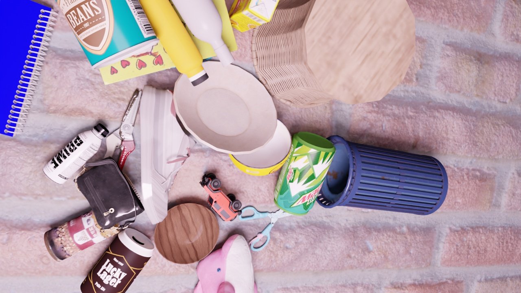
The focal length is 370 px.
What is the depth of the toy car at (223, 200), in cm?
70.1
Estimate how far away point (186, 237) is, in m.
0.688
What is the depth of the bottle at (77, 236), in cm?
63.6
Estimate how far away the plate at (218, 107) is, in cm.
64.9
